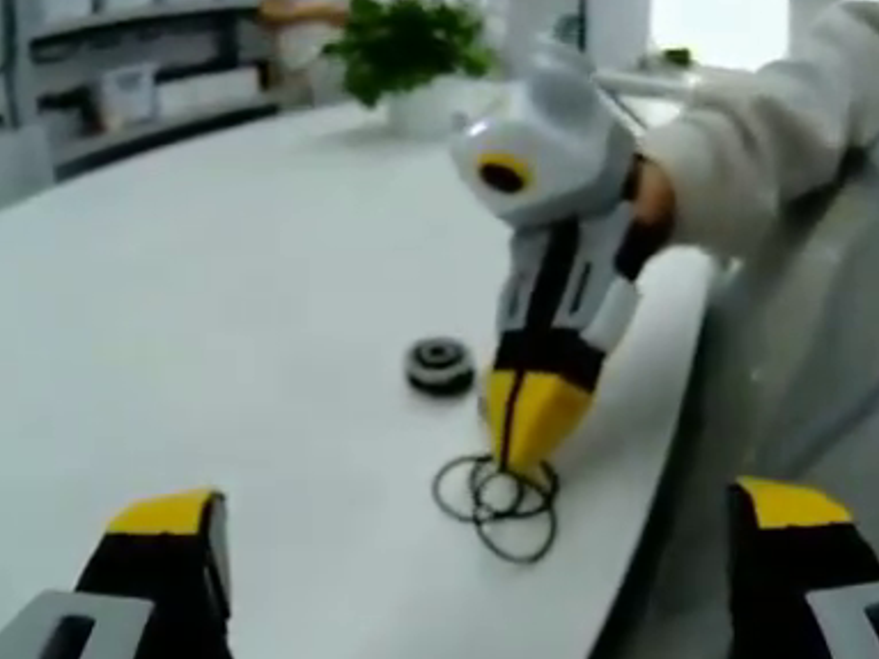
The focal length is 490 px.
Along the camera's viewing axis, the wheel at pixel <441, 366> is 29 centimetres out.
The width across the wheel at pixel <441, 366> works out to 4 centimetres.
